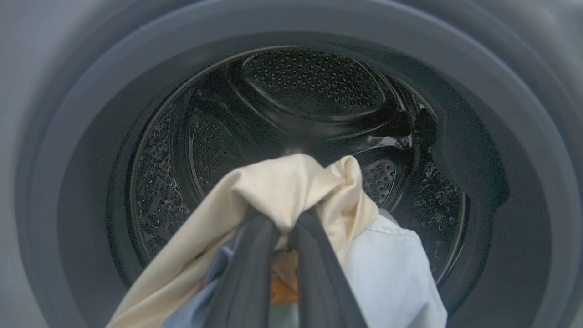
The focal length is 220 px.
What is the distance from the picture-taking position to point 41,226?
0.121m

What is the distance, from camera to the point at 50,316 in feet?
0.436

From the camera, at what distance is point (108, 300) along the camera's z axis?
0.161 meters

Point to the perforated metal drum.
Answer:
[314, 82]
